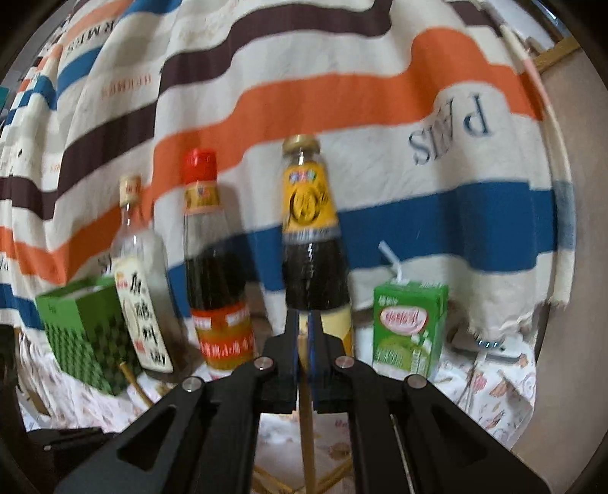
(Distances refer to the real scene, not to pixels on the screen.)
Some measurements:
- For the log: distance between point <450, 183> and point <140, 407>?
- 436 mm or so.
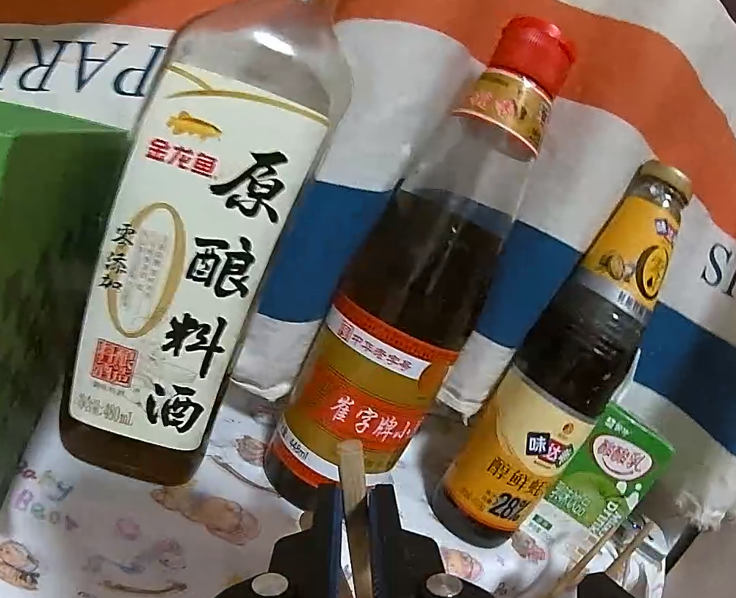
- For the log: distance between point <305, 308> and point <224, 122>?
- 94 mm or so.
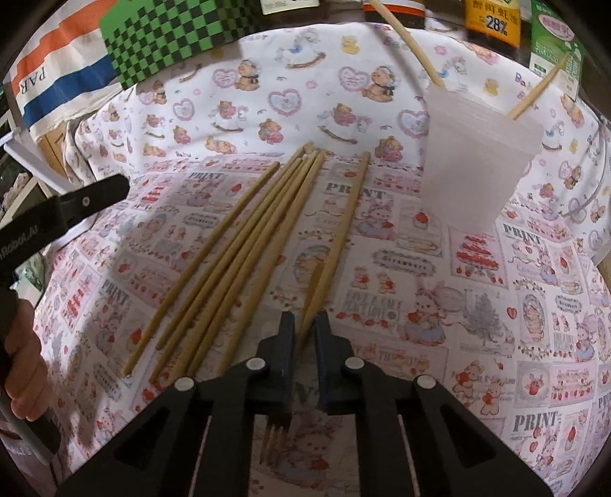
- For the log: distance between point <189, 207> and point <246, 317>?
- 141 mm or so.
